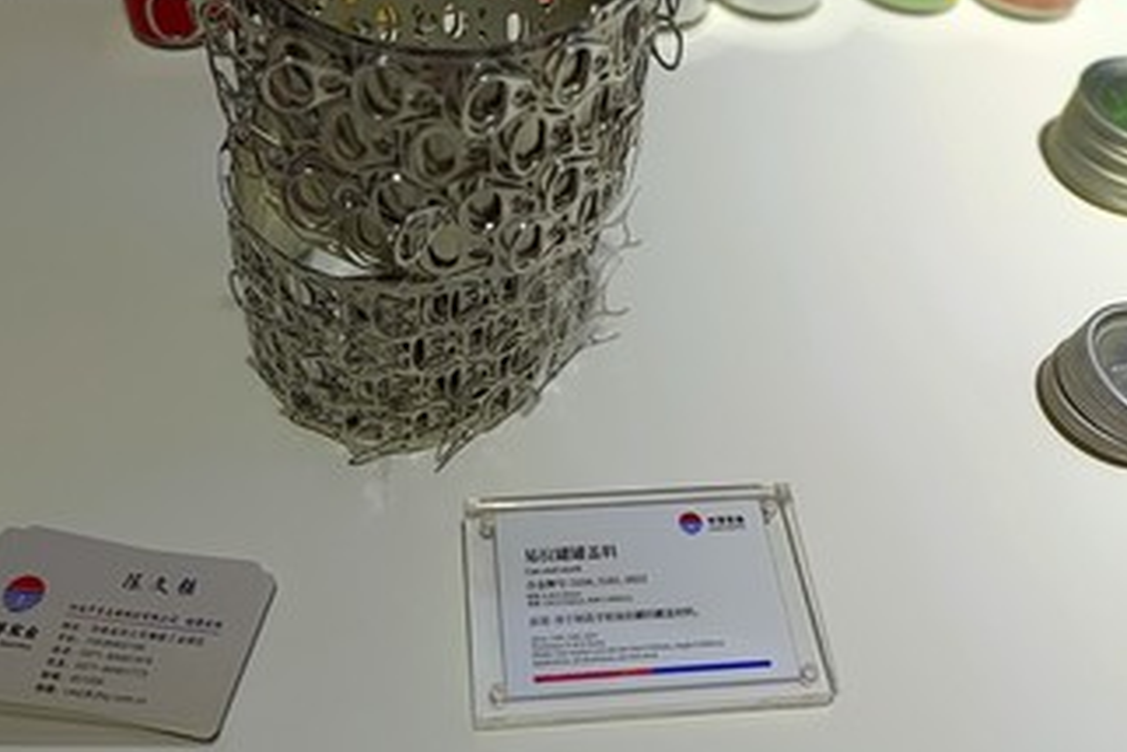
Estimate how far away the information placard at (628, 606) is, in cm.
33.3
